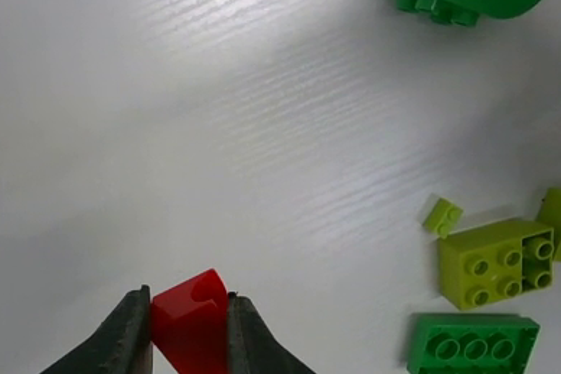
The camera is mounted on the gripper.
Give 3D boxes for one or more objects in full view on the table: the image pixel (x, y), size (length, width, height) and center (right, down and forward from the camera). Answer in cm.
green toy block: [502, 260]; [5.2, 3.4, 2.2]; [10.0, 3.5, 27.8] cm

